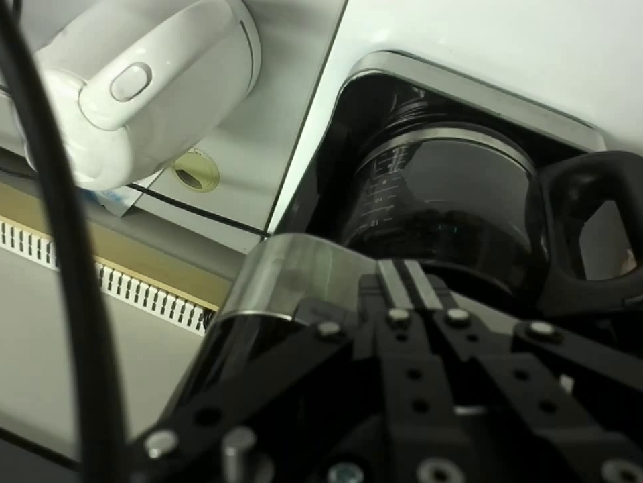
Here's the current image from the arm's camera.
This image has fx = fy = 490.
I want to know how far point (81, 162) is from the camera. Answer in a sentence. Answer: Point (81, 162) sits about 14.8 in away.
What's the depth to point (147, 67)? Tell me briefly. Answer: 13.2 in.
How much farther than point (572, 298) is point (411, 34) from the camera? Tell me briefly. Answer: Around 4.7 in, I think.
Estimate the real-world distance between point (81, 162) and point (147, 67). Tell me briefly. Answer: About 3.8 in, straight-line.
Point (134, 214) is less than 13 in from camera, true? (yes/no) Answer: No
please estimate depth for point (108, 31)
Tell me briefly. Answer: Somewhere near 14.9 in.
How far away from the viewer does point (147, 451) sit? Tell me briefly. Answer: Around 3.2 in.
